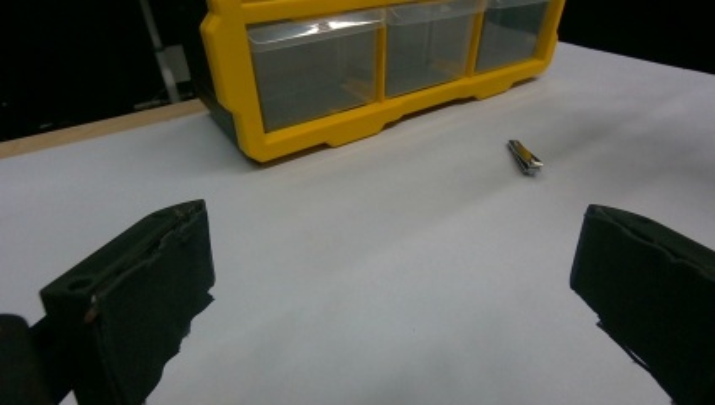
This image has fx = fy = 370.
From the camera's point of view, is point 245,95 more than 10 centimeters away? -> yep
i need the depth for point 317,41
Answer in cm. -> 27.1 centimeters
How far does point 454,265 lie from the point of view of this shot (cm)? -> 21.8 centimeters
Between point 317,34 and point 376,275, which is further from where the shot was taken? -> point 317,34
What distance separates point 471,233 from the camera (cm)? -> 24.0 centimeters
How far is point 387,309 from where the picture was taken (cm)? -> 19.3 centimeters
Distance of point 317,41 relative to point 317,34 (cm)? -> 0.5 centimeters
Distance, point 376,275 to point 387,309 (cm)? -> 2.4 centimeters
